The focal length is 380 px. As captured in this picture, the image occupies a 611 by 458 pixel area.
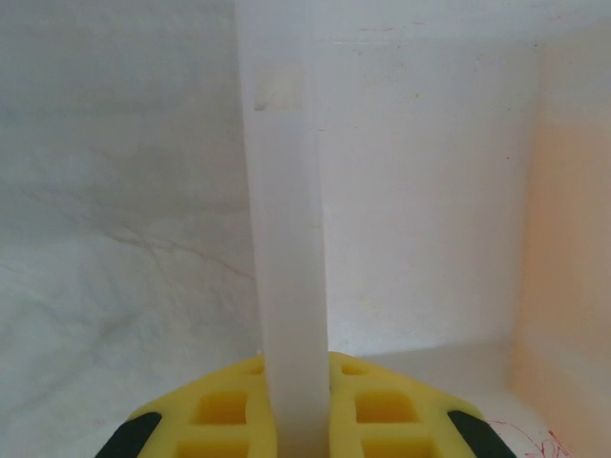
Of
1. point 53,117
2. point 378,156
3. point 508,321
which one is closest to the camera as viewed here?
point 53,117

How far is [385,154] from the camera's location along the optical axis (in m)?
0.133

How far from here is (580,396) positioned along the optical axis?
0.448 feet

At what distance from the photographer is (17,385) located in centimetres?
11.6

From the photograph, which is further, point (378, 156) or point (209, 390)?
point (378, 156)

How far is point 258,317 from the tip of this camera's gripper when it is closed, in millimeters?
50

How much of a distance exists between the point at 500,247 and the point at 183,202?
124 mm

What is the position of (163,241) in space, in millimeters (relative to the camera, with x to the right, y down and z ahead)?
(-45, 4, 125)

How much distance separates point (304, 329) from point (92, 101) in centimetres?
9.8

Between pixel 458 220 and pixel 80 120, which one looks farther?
pixel 458 220

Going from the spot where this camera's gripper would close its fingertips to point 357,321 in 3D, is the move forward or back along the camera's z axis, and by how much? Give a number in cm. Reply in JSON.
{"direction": "forward", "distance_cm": 5.2}

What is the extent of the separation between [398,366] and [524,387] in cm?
5.9

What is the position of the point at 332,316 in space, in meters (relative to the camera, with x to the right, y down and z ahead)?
(0.012, 0.033, 0.142)

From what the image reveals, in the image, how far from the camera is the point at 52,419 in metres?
0.121

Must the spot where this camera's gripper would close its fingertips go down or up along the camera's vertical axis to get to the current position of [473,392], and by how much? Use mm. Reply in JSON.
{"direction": "down", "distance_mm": 38}

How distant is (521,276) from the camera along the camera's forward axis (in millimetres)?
156

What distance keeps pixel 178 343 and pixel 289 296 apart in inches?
3.42

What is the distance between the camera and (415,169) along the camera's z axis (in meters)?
0.137

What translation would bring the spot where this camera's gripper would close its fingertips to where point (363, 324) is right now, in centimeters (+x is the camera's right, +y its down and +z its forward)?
(2.4, 0.2, 5.3)

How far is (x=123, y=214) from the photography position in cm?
12.0

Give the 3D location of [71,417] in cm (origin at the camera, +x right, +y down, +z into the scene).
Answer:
(-7.6, 6.2, 12.3)

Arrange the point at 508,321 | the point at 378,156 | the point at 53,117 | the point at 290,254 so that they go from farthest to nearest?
the point at 508,321, the point at 378,156, the point at 53,117, the point at 290,254

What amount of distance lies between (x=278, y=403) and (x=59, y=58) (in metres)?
0.113

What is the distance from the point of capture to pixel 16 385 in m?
0.116

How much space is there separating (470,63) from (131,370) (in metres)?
0.161

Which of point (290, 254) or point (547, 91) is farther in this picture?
point (547, 91)

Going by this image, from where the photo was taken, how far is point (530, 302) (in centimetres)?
15.6
